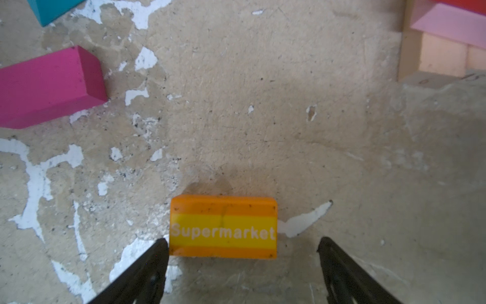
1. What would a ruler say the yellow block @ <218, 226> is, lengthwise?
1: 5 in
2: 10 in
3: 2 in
3
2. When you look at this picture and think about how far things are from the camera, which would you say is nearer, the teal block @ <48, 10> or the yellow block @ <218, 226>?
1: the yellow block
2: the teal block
1
